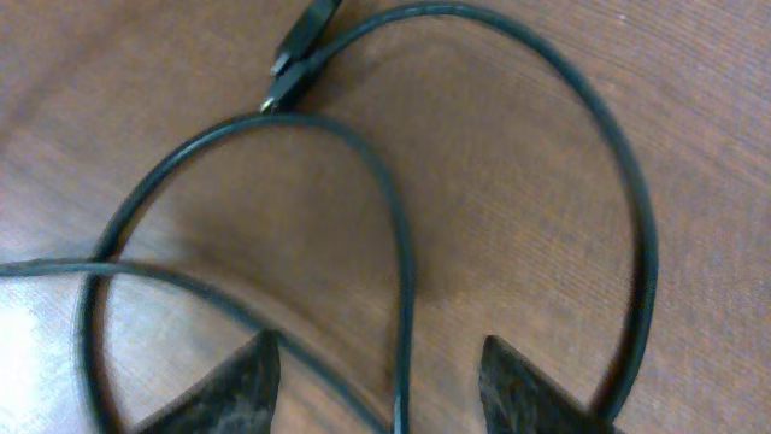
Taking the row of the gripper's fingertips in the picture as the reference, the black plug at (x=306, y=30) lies above it.
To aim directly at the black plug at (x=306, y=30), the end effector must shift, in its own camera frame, up.
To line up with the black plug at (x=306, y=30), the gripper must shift left.
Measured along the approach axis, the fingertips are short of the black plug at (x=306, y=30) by 4.4 in.
